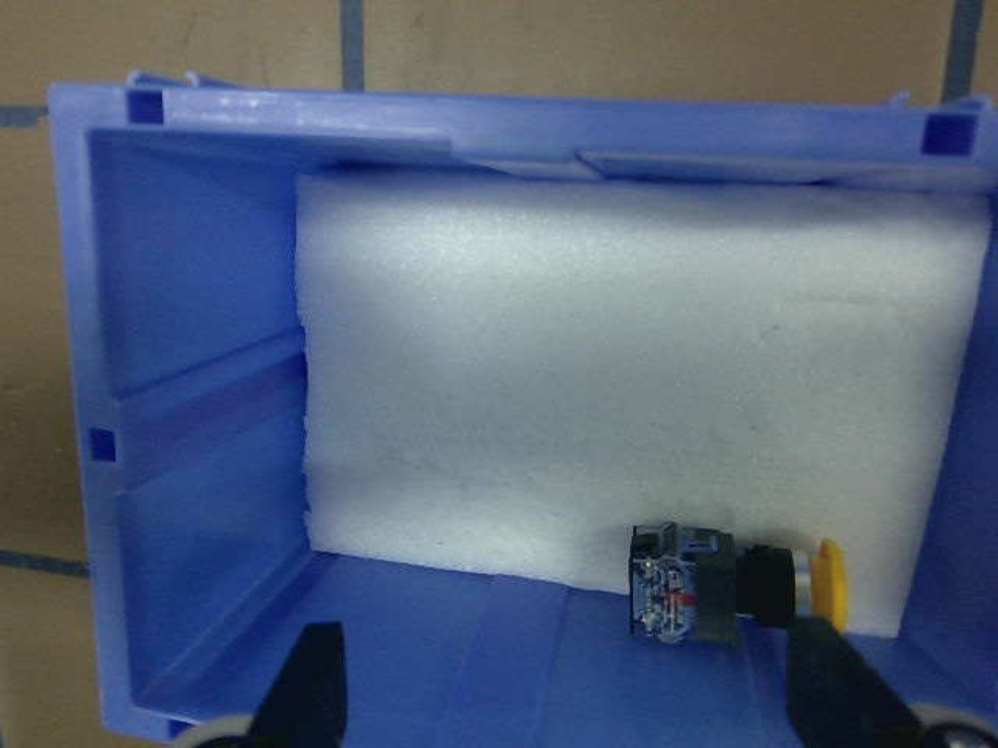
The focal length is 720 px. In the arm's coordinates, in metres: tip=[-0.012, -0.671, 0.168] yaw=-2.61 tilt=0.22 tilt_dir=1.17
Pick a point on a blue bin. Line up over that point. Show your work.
Blue bin: pixel (178, 175)
Spot straight below the gripper: (593, 438)
Error right in the image ~ -0.125 m
Error up in the image ~ 0.104 m
Image right, in the arm's axes = (cos(yaw), sin(yaw)) = (cos(-2.61), sin(-2.61)) = (-0.862, -0.507)
Image up, in the arm's axes = (-sin(yaw), cos(yaw)) = (0.507, -0.862)
Move = error right * image right + error up * image up = -0.125 * (-0.862, -0.507) + 0.104 * (0.507, -0.862) = (0.160, -0.026) m
Goal = tip + move = (-0.012, -0.671) + (0.160, -0.026) = (0.148, -0.697) m
Length of the move = sqrt(0.160**2 + (-0.026)**2) = 0.162 m
Lined up to begin with (within 0.02 m)? 0.162 >= 0.02, so no
